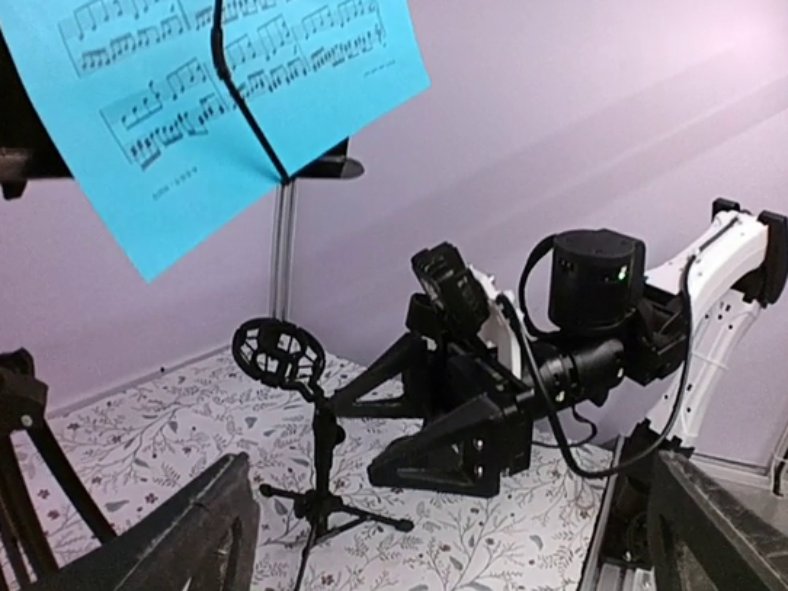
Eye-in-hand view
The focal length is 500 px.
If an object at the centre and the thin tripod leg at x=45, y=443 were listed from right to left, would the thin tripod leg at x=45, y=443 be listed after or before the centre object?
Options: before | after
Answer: after
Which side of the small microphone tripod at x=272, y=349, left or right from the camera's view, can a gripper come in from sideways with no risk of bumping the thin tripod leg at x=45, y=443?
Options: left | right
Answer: right
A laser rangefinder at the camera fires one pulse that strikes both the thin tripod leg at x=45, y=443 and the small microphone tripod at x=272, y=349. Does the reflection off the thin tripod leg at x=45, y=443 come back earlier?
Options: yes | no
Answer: yes
